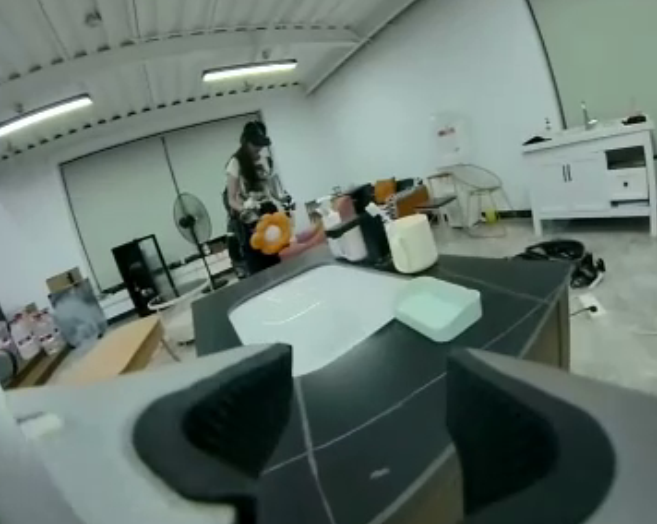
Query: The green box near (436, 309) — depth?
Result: Somewhere near 32.5 centimeters.
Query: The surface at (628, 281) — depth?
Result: Somewhere near 101.3 centimeters.
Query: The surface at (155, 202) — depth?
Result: Somewhere near 399.7 centimeters.
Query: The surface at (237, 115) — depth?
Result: Somewhere near 423.5 centimeters.
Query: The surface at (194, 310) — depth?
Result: Somewhere near 74.1 centimeters.
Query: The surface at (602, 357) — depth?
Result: Somewhere near 79.8 centimeters.
